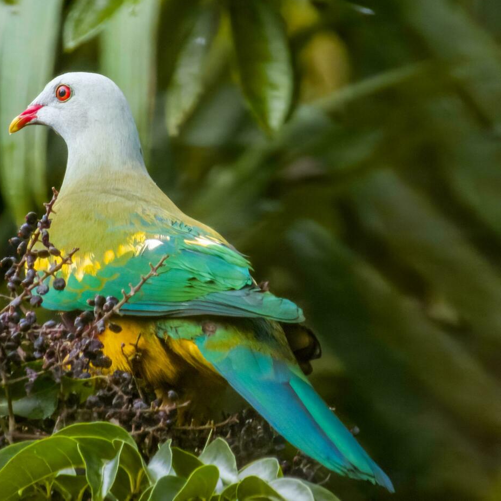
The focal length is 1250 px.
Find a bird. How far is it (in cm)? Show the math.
Pixel: (186, 289)
Opposite edges: (31, 103), (390, 490)
Apparent span = sqrt((390 - 31)^2 + (490 - 103)^2) = 528 px
Actual span: about 34.3 cm
Distance = focal length * actual span / apparent span = 1250 * 34.3 / 528 = 81.2 cm
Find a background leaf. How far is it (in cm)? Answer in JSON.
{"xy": [262, 55], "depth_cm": 108.7}
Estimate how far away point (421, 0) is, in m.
1.409
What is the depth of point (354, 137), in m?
1.393
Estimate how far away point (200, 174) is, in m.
1.470
